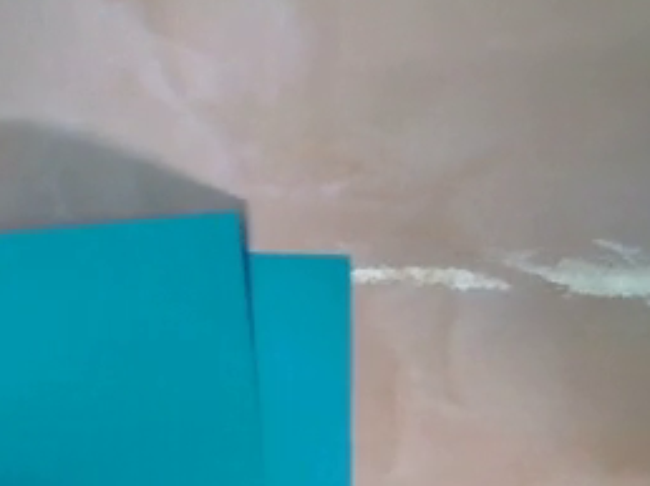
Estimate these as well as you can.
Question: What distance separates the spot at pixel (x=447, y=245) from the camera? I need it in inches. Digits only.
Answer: 5.1

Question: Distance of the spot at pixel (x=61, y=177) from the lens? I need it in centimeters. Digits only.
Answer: 17.4

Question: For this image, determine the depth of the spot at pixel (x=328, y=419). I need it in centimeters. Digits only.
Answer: 14.0

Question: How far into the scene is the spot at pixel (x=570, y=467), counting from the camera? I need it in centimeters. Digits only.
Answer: 12.0

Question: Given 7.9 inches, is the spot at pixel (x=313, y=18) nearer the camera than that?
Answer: Yes.

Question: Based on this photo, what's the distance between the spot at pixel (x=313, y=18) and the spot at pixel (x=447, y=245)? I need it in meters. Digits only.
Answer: 0.037

